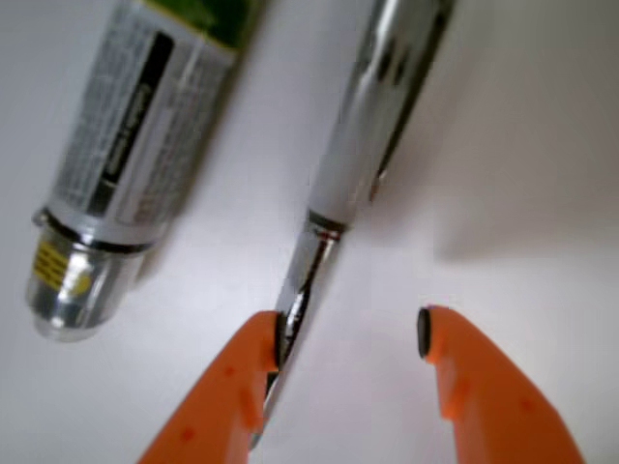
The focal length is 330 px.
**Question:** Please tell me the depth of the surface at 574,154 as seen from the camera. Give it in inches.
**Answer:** 2.7

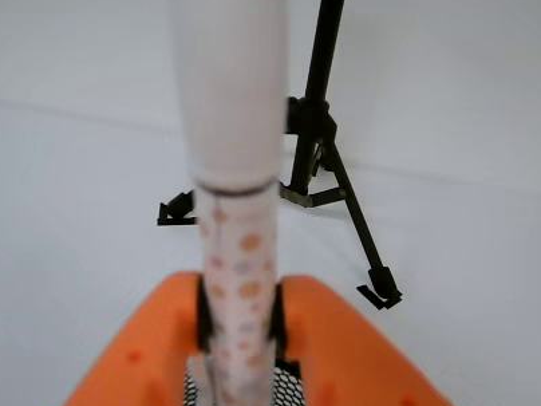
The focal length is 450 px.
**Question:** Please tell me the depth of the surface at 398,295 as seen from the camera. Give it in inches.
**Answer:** 12.4

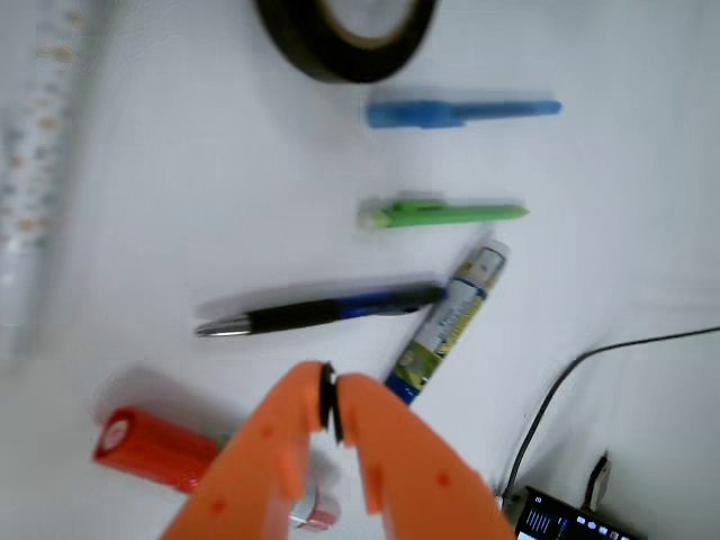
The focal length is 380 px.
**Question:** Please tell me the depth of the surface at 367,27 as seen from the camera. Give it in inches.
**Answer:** 5.0

